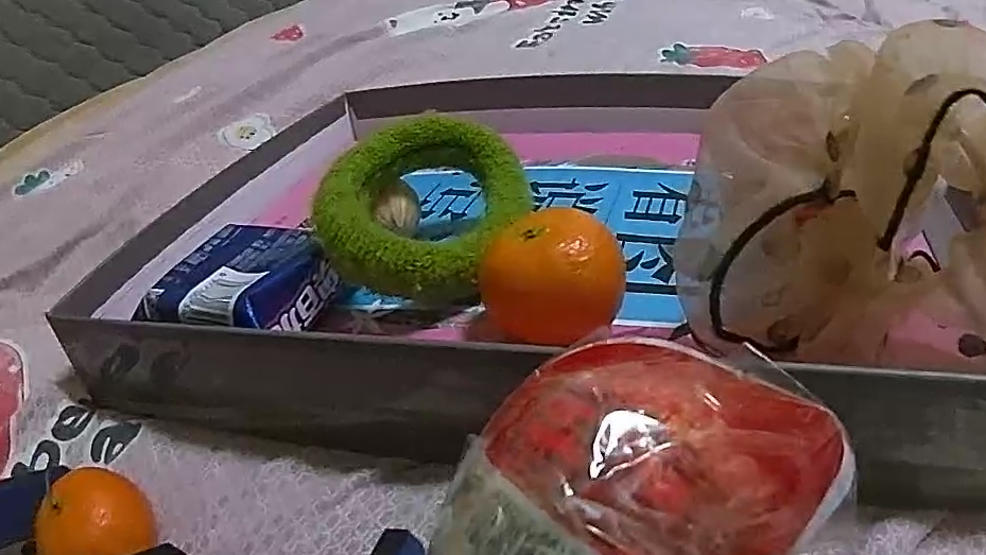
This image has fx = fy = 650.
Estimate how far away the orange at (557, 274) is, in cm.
16.7
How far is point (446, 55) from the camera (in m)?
0.451
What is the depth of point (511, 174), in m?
0.211
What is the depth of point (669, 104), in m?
0.304
